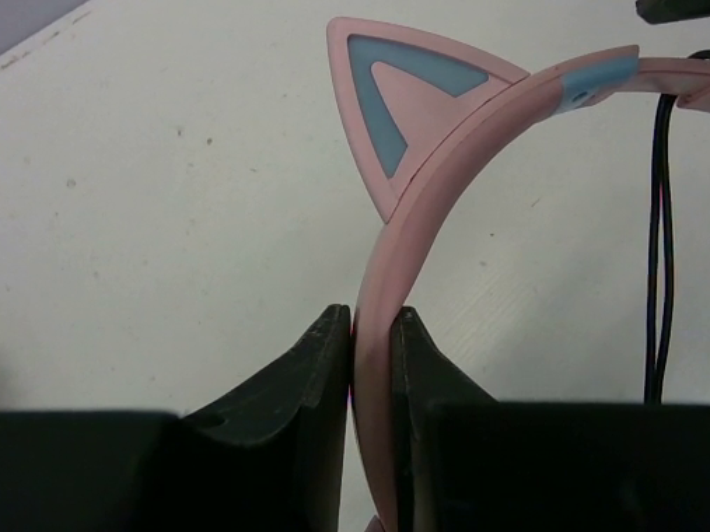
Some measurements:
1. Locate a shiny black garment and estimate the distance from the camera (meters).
Can't see any shiny black garment.
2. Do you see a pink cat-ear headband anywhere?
Yes.
